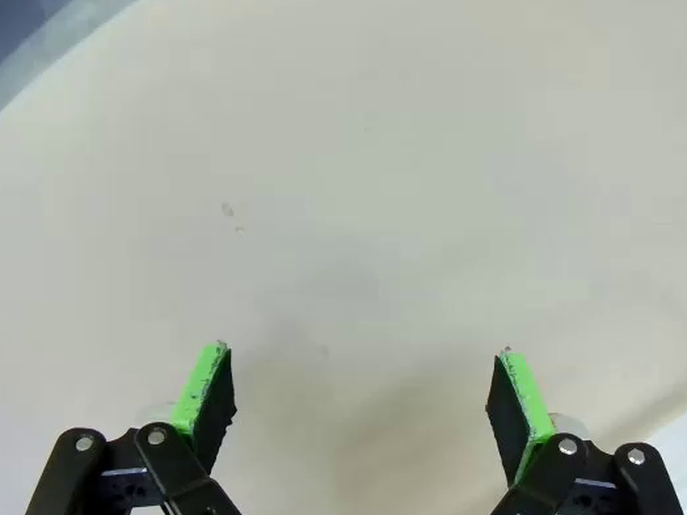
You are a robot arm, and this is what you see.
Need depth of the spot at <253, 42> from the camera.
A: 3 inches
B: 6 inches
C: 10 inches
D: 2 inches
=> C: 10 inches
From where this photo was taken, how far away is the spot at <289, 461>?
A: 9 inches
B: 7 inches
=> A: 9 inches
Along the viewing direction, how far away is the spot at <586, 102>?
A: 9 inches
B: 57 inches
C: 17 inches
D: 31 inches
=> A: 9 inches
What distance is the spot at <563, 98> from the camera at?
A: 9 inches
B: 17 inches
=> A: 9 inches
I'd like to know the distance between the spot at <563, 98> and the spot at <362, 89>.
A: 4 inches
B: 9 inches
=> A: 4 inches
